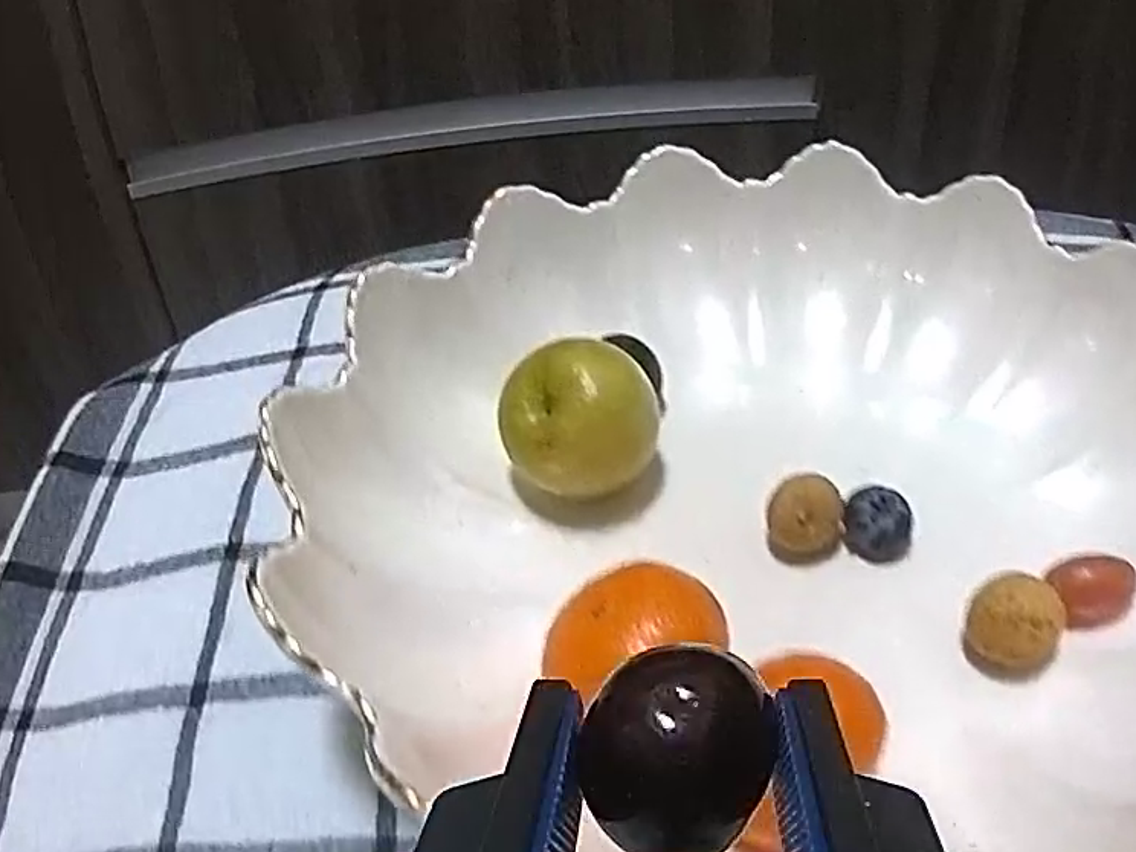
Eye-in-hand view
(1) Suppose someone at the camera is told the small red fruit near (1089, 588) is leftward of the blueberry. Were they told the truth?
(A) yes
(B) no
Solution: B
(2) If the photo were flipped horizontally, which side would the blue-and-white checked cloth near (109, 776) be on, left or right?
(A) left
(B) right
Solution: B
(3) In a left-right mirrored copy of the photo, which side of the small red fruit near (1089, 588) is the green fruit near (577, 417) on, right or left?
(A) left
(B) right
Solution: B
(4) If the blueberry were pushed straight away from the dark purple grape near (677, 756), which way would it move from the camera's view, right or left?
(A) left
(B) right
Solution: B
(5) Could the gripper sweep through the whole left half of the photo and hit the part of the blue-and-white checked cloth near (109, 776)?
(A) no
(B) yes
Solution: B
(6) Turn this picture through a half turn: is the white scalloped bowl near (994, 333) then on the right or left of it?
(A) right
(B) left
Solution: B
